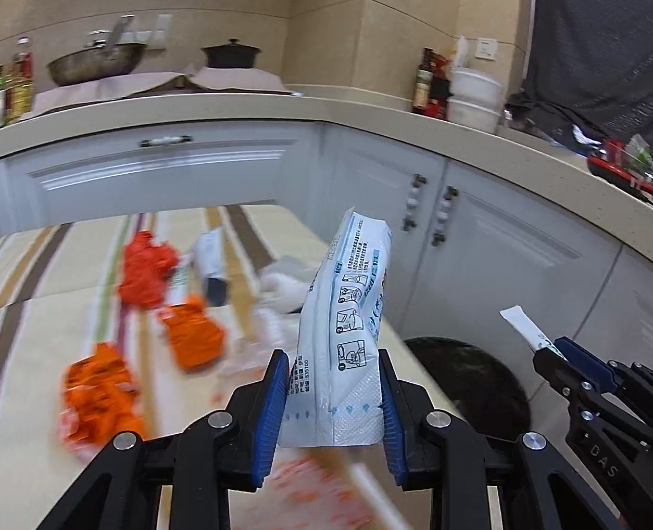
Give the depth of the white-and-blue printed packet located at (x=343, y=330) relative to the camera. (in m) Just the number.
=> 0.117
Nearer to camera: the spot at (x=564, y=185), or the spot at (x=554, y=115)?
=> spot at (x=564, y=185)
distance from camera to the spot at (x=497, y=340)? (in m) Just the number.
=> 0.505
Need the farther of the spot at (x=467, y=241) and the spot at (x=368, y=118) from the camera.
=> spot at (x=368, y=118)
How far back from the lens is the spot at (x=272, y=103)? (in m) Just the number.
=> 0.677
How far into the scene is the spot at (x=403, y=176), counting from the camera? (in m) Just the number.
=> 0.624
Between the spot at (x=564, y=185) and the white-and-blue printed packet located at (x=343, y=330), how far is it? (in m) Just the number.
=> 0.408
